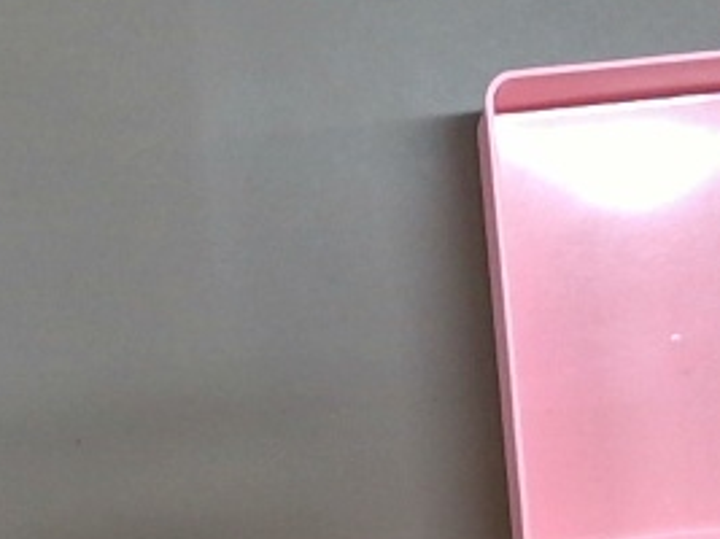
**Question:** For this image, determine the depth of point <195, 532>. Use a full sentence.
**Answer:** Looking through the camera, point <195, 532> is about 64.7 cm away.

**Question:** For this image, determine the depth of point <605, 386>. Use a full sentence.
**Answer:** Looking through the camera, point <605, 386> is about 64.7 cm away.

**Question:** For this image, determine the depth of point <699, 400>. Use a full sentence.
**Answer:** Looking through the camera, point <699, 400> is about 64.9 cm away.

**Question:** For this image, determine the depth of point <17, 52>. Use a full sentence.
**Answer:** Looking through the camera, point <17, 52> is about 63.2 cm away.

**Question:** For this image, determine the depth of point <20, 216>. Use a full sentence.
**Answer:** Looking through the camera, point <20, 216> is about 63.6 cm away.

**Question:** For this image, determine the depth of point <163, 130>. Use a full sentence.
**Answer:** Looking through the camera, point <163, 130> is about 63.7 cm away.

